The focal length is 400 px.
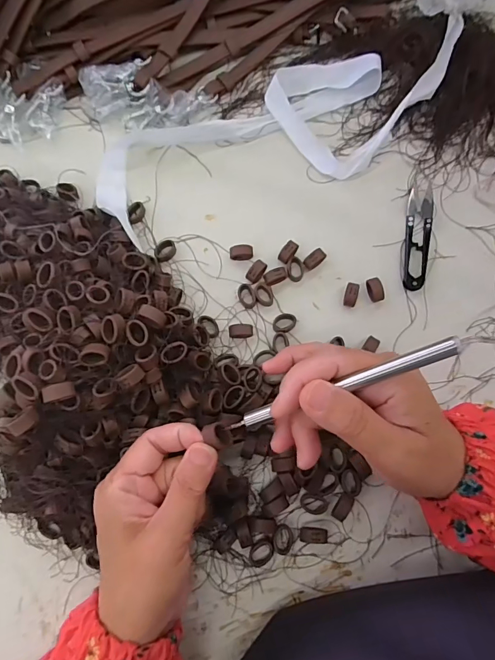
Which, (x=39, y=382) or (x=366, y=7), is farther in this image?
(x=366, y=7)

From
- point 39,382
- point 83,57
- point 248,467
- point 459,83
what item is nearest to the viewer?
point 39,382

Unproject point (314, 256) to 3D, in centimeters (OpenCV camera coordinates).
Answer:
(5.9, -6.5, 35.3)

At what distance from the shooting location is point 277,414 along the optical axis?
21.3cm

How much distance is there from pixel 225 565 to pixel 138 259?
25.3cm

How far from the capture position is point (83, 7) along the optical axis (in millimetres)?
410

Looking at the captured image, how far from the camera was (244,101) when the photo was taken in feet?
1.332

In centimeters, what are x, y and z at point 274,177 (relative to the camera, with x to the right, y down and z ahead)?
(2.6, -14.6, 38.6)

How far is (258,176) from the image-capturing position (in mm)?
387

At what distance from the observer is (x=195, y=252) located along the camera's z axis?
374mm

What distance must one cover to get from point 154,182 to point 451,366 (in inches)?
12.58

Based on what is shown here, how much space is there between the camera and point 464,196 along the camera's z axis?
14.51 inches

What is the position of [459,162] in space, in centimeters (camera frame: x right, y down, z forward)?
(19.9, -15.7, 37.6)

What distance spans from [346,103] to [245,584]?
1.444 ft

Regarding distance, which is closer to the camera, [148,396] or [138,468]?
[138,468]

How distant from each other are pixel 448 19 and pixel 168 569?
19.99 inches

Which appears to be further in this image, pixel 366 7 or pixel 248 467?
pixel 366 7

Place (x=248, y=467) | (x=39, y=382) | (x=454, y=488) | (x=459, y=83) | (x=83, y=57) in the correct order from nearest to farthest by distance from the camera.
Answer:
1. (x=454, y=488)
2. (x=39, y=382)
3. (x=248, y=467)
4. (x=459, y=83)
5. (x=83, y=57)

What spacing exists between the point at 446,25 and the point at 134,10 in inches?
12.02

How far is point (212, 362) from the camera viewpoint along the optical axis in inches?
13.40

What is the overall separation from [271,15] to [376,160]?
17.8cm

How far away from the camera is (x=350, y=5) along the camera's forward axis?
0.406 metres

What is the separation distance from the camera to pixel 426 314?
34.6 centimetres
